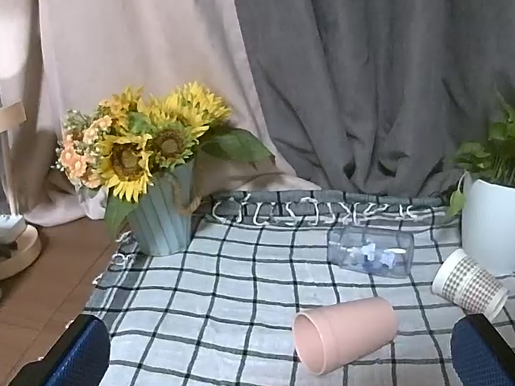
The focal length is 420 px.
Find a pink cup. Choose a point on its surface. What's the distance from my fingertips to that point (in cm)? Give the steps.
Where the fingertips would meet: pixel (278, 306), depth ≈ 13.1 cm
Pink cup: pixel (331, 336), depth ≈ 40.4 cm
Ahead = object depth - fingertip depth = 40.4 - 13.1 = 27.3 cm
Right of the fingertips ≈ 5.3 cm
Down from the fingertips ≈ 10.6 cm
Total distance = √(ahead² + right² + down²) = √(27.3² + 5.3² + 10.6²) = 29.8 cm
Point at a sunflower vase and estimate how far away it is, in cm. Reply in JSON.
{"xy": [158, 224], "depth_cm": 63.9}
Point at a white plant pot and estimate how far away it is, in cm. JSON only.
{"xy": [501, 218], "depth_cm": 53.2}
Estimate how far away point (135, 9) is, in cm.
63.4
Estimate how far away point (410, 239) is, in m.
0.582
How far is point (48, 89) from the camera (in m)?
0.740
